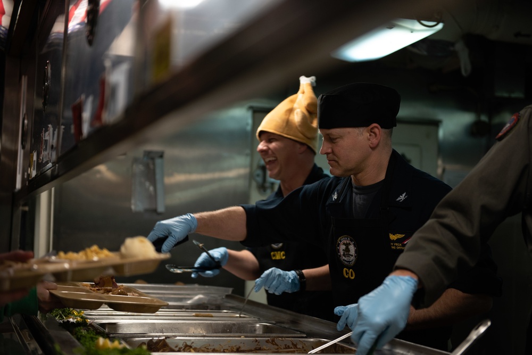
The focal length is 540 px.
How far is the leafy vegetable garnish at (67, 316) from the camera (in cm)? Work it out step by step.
Opposite edges: (51, 314), (85, 316)
Real size ~ 12.6 cm
Size in pixels = sqrt((85 - 51)**2 + (316 - 314)**2) = 34 px
Distance from the camera = focal length * real size / size in pixels = 540 * 12.6 / 34 = 200.1 cm
